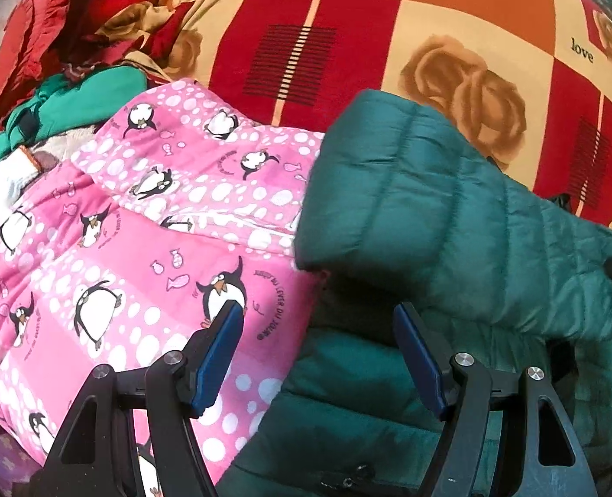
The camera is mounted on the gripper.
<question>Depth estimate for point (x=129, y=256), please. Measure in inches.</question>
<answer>Close to 8 in.</answer>
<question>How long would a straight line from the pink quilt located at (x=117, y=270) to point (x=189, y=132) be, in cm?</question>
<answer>Close to 21 cm.</answer>
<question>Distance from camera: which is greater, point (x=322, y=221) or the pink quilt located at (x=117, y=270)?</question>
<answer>The pink quilt located at (x=117, y=270) is further.</answer>
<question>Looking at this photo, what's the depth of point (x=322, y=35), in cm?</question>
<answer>About 31 cm.</answer>
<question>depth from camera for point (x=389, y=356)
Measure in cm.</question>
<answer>14 cm or so.</answer>
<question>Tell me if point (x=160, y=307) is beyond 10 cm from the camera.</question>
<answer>Yes.</answer>
